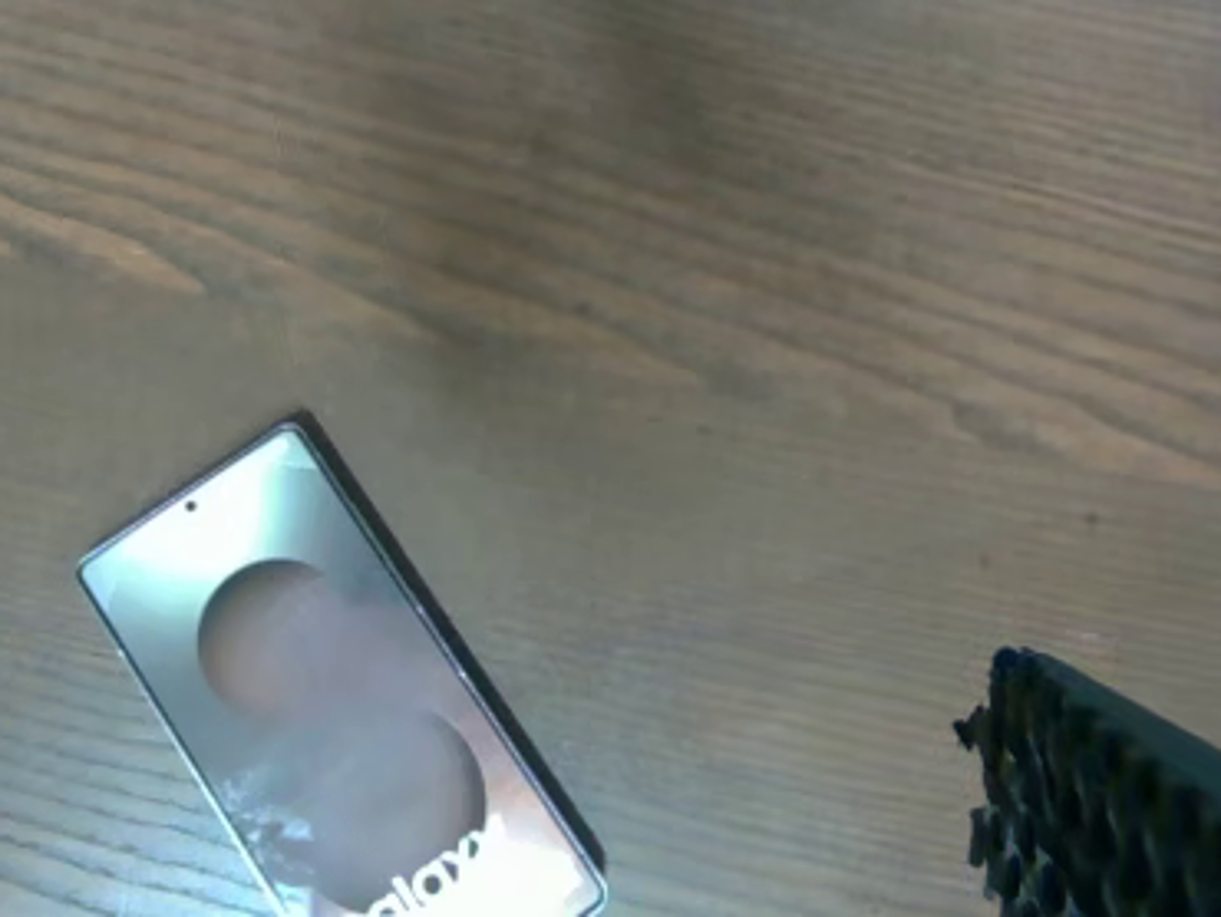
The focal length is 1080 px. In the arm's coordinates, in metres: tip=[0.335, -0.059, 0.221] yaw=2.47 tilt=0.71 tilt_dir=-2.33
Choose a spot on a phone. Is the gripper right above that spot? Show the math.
Phone: at (377, 786)
Going straight down, the gripper lands at: (429, 638)
Offset right in the picture ≈ -0.014 m
Offset up in the picture ≈ -0.040 m
Picture right, in the arm's axes = (cos(yaw), sin(yaw)) = (cos(2.47), sin(2.47)) = (-0.783, 0.622)
Picture up, in the arm's axes = (-sin(yaw), cos(yaw)) = (-0.622, -0.783)
Move = offset right * picture right + offset up * picture up = -0.014 * (-0.783, 0.622) + (-0.040) * (-0.622, -0.783) = (0.036, 0.023) m
New position = tip + move = (0.335, -0.059) + (0.036, 0.023) = (0.371, -0.036) m
Length of the move = sqrt(0.036^2 + 0.023^2) = 0.043 m
Lined up (within 0.02 m)? 0.043 >= 0.02, so no
